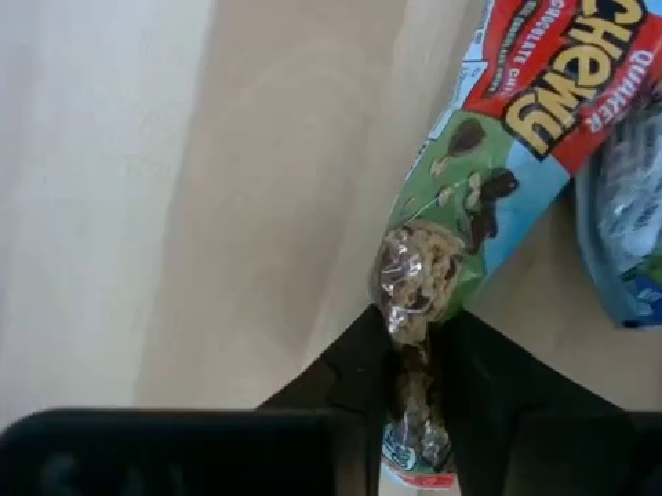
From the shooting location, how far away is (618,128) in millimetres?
86

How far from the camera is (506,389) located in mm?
64

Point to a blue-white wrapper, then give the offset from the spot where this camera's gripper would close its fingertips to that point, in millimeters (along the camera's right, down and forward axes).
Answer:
(648, 207), offset (43, -28, -28)

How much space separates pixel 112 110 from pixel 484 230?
0.11 m

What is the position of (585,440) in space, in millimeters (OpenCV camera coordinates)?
(24, 18, 40)

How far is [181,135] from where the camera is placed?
12.5 cm

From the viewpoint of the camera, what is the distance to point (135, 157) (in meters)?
0.13

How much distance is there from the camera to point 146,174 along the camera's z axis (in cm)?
12.9

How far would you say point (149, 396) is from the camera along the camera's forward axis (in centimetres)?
13.8

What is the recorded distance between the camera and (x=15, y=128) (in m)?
0.14

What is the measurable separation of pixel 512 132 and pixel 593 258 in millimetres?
34

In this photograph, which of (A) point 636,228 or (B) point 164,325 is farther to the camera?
(B) point 164,325

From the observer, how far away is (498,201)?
84mm

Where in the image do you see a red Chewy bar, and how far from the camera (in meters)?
(512, 152), 0.082 meters

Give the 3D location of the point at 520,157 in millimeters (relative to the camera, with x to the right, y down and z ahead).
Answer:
(36, -17, 82)

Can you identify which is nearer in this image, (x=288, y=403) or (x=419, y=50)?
(x=288, y=403)

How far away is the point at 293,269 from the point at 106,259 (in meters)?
0.06
